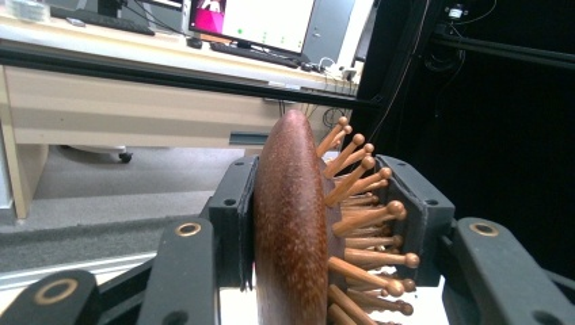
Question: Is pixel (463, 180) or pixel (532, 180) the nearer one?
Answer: pixel (532, 180)

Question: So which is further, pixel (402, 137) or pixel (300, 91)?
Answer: pixel (402, 137)

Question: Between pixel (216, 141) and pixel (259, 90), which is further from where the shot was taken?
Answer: pixel (216, 141)

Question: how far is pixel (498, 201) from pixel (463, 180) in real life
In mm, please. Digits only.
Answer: 151

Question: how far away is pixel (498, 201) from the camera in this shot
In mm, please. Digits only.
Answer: 1097

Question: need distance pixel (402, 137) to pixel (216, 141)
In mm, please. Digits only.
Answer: 860

